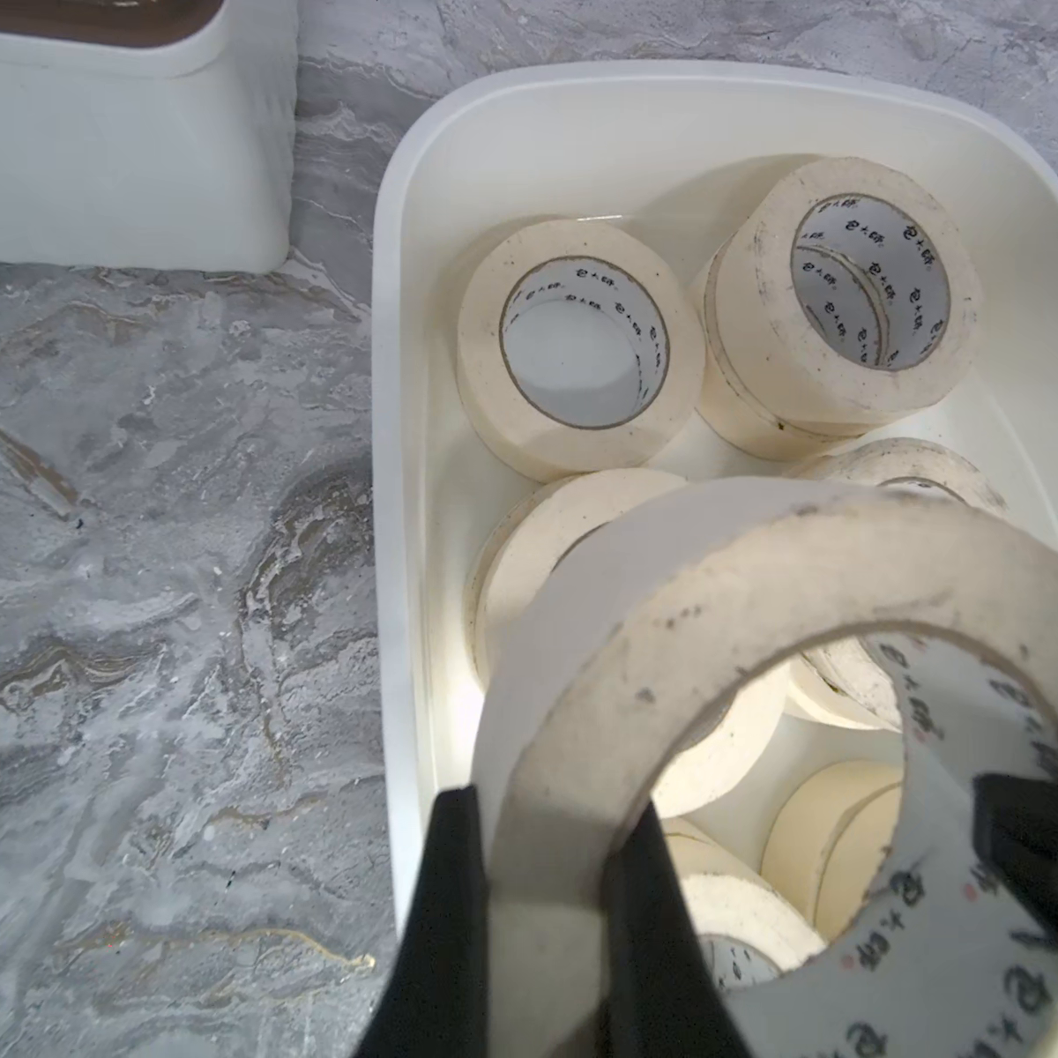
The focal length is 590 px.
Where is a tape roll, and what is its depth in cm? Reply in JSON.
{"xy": [577, 321], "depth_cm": 31.3}
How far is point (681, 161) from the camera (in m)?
0.287
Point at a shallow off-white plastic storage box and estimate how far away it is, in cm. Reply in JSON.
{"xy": [654, 148], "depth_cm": 27.7}
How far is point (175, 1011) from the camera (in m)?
0.227
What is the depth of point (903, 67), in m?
0.399
